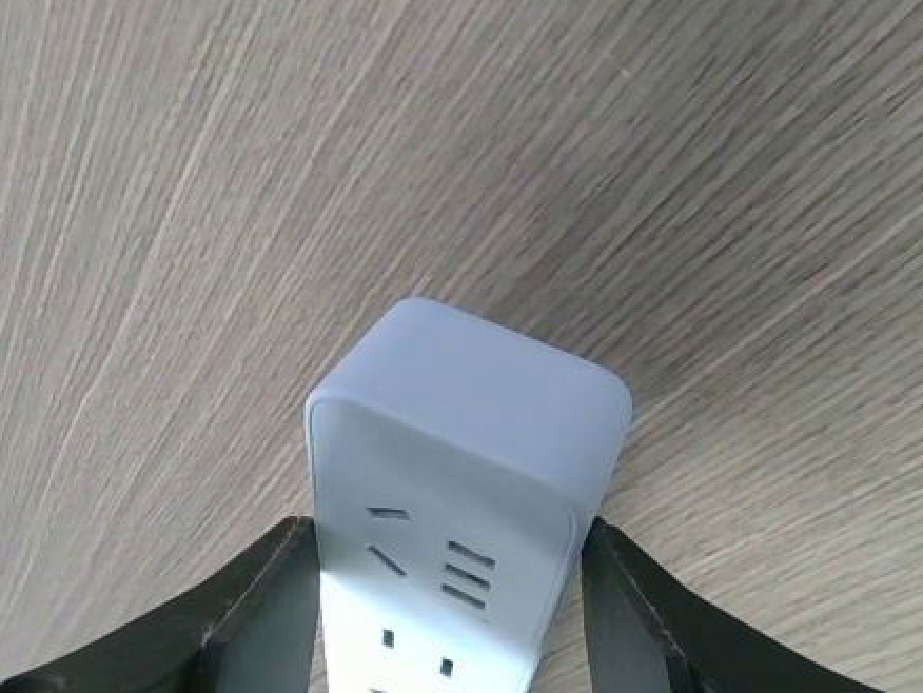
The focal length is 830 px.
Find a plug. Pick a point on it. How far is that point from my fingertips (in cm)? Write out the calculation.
Where the fingertips would meet: at (453, 539), depth ≈ 14.9 cm
Plug: at (462, 441), depth ≈ 11.3 cm
Ahead = object depth − fingertip depth = 11.3 − 14.9 = -3.6 cm
Right of the fingertips ≈ 0.2 cm
Down from the fingertips ≈ -1.8 cm
Total distance = √(ahead² + right² + down²) = √((-3.6)² + 0.2² + (-1.8)²) = 4.0 cm
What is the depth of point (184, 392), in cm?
26.6
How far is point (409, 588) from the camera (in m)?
0.14
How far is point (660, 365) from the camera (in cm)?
17.4
